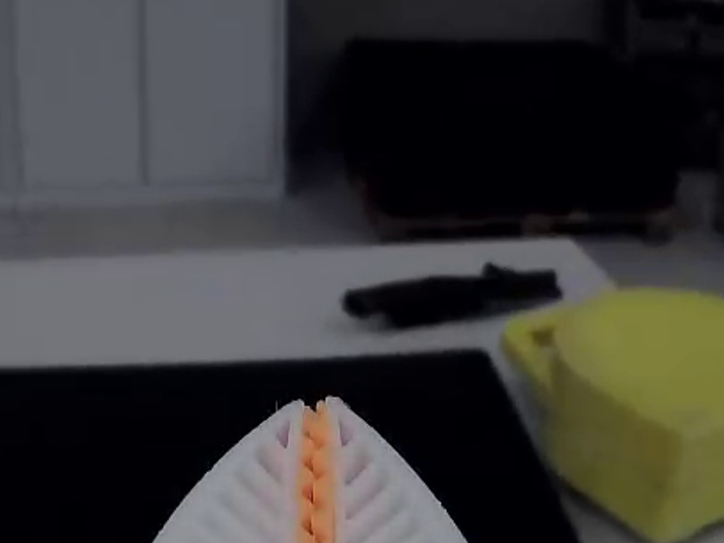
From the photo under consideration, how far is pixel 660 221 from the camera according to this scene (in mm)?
3273

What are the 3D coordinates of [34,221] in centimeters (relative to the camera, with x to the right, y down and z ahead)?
(-117.2, -17.9, 338.5)

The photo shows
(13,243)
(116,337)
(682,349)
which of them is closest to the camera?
(682,349)

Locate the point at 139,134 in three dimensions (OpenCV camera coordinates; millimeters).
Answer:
(-797, -494, 3460)

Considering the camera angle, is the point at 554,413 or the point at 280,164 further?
the point at 280,164

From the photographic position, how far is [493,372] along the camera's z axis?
75.4cm

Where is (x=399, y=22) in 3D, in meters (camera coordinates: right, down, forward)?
(0.163, -1.032, 3.985)

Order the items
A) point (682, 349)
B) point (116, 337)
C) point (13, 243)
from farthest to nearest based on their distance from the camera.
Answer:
point (13, 243) → point (116, 337) → point (682, 349)

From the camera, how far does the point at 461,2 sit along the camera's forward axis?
3988 millimetres

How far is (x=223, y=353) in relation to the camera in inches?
31.39

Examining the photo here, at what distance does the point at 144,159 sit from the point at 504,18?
1.641 m

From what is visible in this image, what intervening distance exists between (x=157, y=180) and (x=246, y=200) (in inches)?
13.21

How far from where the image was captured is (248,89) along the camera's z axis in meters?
3.448

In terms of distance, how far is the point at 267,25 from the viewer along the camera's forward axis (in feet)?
11.023

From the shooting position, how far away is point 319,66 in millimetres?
4011

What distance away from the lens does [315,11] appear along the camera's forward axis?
3.914m

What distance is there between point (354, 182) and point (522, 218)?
0.719 metres

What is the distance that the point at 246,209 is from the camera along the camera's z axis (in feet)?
11.507

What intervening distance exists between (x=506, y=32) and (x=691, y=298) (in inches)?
140.36

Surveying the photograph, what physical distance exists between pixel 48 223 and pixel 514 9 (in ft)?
6.932

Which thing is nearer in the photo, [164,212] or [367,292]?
[367,292]

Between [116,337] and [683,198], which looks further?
[683,198]

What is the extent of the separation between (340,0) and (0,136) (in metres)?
1.477
